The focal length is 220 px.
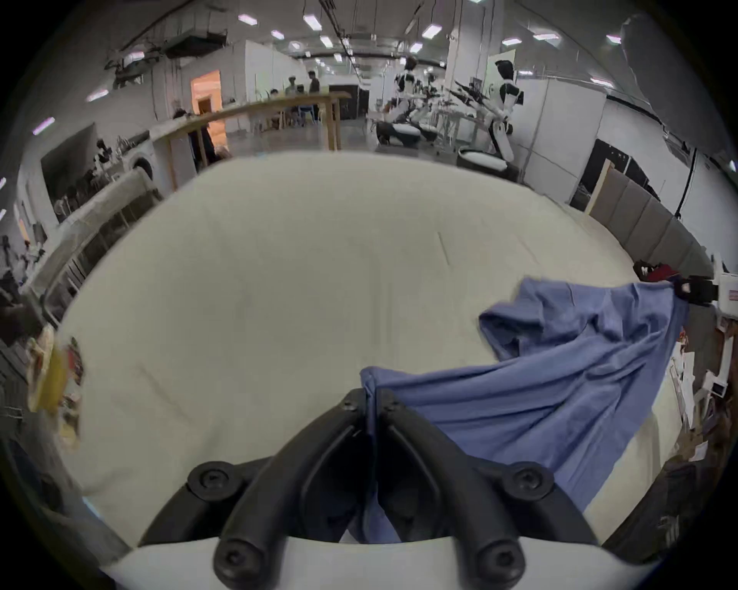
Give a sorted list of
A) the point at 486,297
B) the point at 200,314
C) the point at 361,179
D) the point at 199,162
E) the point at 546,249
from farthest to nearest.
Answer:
the point at 199,162 > the point at 361,179 > the point at 546,249 > the point at 486,297 > the point at 200,314

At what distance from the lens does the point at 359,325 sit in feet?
0.774

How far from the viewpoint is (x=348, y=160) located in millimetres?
690

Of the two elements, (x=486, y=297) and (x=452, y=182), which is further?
(x=452, y=182)

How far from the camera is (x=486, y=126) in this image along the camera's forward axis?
1.686 metres

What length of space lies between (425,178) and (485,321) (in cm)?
53.0

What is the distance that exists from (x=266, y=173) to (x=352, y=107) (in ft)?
24.327

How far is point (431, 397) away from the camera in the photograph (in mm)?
156

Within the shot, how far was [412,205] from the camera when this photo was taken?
0.445 meters

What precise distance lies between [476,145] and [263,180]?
4547mm

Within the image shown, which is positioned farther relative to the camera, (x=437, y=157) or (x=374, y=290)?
(x=437, y=157)

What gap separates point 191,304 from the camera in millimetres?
236

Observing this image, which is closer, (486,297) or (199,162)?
(486,297)

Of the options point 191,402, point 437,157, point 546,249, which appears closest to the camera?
point 191,402

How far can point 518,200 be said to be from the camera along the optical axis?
607 millimetres

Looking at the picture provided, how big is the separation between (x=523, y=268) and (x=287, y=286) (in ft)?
1.281

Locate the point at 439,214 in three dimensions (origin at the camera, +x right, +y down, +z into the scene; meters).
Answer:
(0.149, -0.172, 0.429)

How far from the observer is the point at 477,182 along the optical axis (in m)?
0.666

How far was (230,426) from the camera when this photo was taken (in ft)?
0.497

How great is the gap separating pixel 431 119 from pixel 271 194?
15.774ft

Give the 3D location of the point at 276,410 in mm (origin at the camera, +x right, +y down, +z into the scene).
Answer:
(-84, 104, 170)

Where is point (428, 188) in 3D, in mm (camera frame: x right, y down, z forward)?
(162, -294, 538)

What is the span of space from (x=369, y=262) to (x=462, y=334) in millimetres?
158
